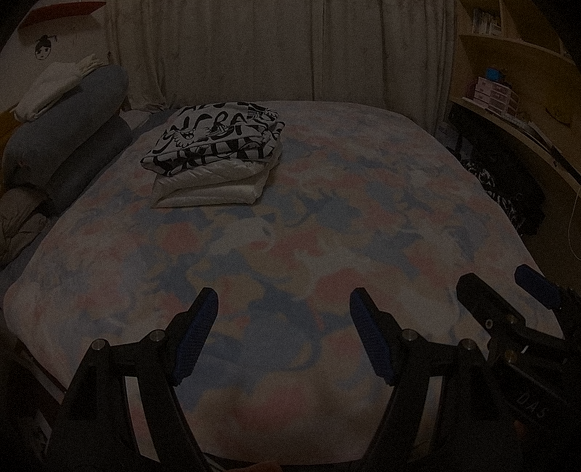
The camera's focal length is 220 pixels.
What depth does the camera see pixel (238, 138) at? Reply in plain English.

Pixel (238, 138) sits about 26.6 centimeters away.

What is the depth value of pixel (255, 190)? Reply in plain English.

Somewhere near 29.4 centimeters.

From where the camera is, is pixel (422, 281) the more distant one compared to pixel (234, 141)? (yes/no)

no

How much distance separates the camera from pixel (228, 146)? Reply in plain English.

Depth: 26.5 centimeters.

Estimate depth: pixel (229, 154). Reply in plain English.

Its depth is about 27.1 centimeters.

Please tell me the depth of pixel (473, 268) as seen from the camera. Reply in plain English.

Close to 22.5 centimeters.

